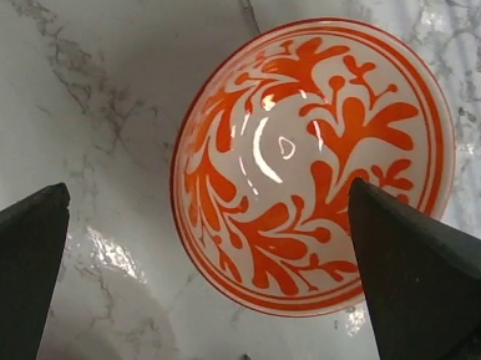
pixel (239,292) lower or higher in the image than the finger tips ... lower
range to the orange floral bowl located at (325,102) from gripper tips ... 9.4cm
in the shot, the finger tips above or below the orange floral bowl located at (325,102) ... below
